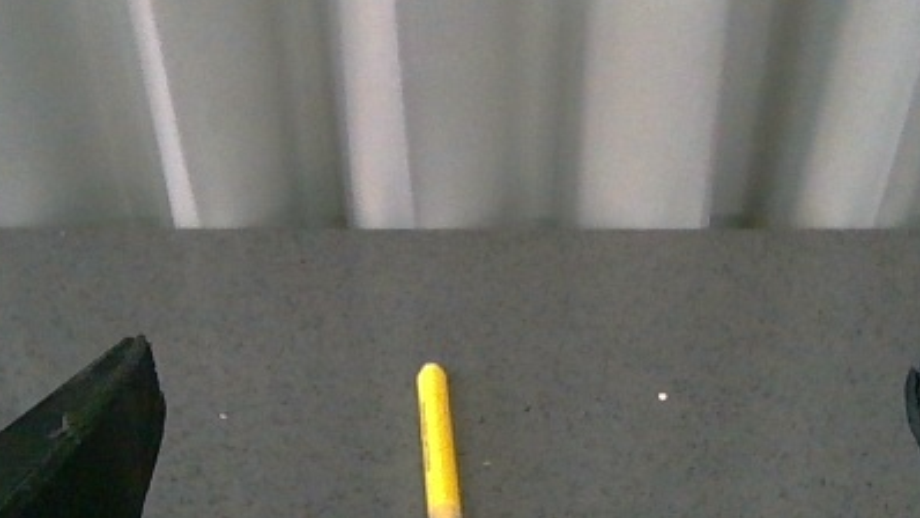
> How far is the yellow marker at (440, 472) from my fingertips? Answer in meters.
roughly 0.366 m
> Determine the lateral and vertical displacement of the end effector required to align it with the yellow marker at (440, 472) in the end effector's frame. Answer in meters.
left 0.012 m / down 0.282 m
